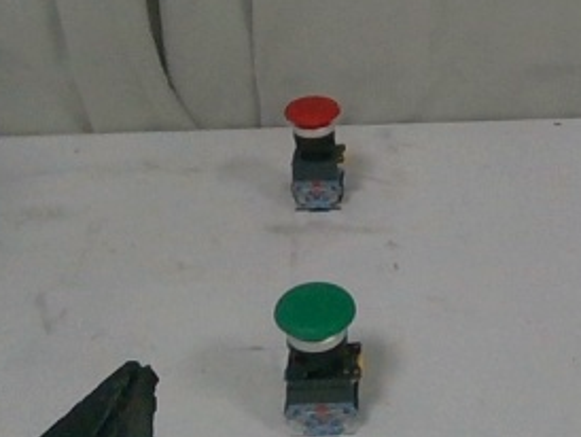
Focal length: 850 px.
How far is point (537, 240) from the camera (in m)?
0.574
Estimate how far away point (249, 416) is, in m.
0.445
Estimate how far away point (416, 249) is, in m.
0.567
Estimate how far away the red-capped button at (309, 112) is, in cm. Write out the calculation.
Actual size ≈ 3.8 cm
Endpoints: (285, 112), (340, 112)
Size in pixels = 340 - 285 = 55 px
Distance = focal length * actual size / size in pixels = 850 * 3.8 / 55 = 58.7 cm
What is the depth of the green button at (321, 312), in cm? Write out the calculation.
Actual size ≈ 3.8 cm
Endpoints: (274, 312), (355, 312)
Size in pixels = 355 - 274 = 81 px
Distance = focal length * actual size / size in pixels = 850 * 3.8 / 81 = 39.9 cm
